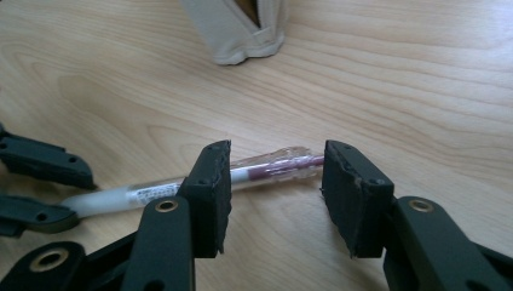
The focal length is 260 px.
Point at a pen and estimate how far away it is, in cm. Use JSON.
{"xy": [289, 164], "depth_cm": 11.0}
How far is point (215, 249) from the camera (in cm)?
7.2
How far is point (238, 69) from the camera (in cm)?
16.7
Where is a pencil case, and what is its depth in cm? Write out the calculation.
Location: (240, 26)
Endpoints: (199, 32), (283, 32)
Apparent size = 283 - 199 = 84 px
Physical size: about 5.1 cm
Distance = focal length * physical size / apparent size = 260 * 5.1 / 84 = 15.8 cm
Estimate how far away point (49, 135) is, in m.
0.181
